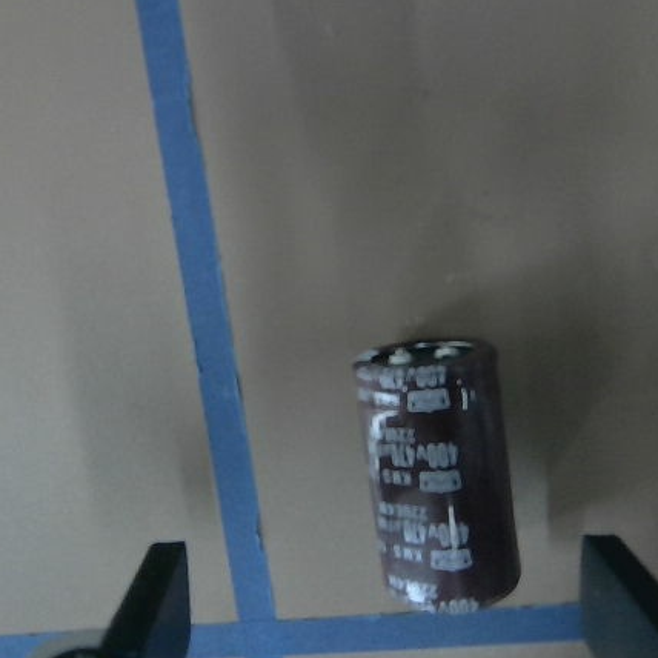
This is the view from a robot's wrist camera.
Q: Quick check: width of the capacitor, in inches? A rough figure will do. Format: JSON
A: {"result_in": 1}
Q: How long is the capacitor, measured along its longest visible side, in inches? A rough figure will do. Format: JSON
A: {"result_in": 2}
